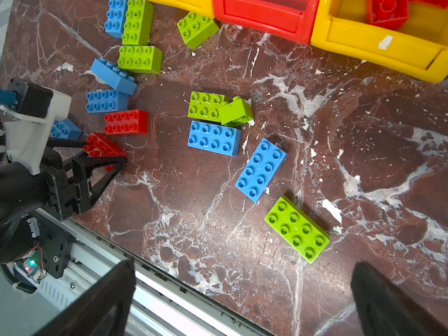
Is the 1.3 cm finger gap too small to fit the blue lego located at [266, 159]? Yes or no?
Yes.
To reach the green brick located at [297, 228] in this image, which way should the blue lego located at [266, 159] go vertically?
Down.
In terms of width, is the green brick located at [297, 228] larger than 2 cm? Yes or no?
Yes.
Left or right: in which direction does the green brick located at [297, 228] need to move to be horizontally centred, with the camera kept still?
Left.
